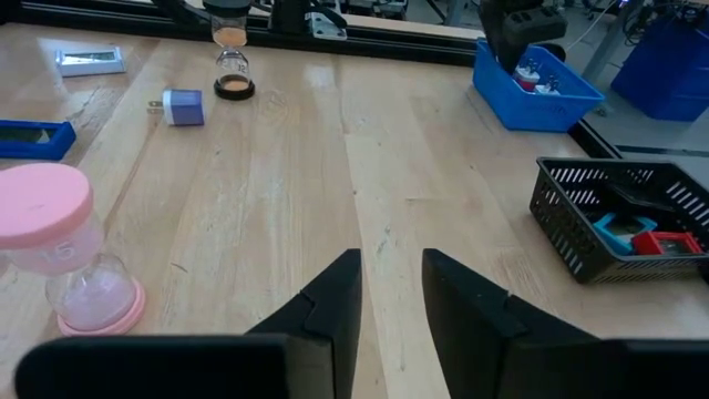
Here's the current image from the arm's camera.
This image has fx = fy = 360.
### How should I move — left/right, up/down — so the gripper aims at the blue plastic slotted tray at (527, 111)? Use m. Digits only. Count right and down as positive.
[0.195, -0.005]

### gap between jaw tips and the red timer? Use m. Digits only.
0.295

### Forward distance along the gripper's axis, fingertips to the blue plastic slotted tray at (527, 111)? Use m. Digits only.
0.345

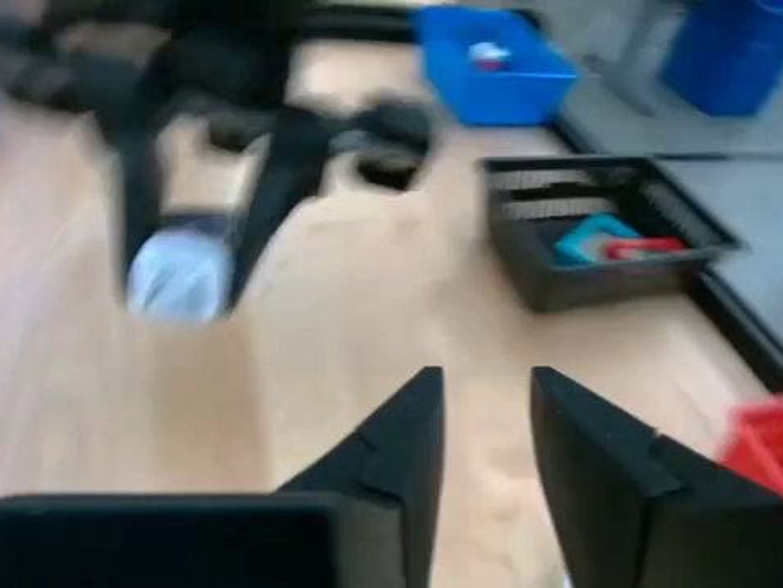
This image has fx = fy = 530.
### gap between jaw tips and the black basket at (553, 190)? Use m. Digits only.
0.303

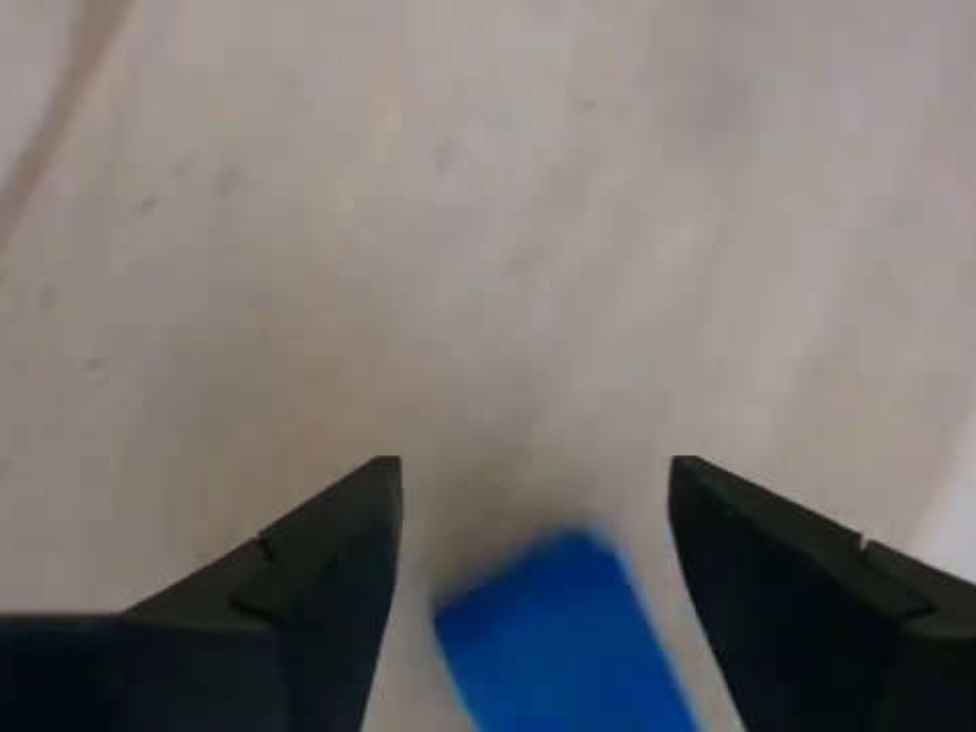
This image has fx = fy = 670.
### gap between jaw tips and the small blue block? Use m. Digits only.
0.035

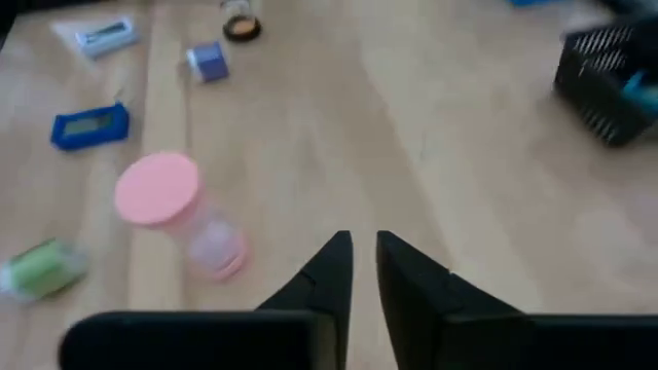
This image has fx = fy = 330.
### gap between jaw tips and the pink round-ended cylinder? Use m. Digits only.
0.110

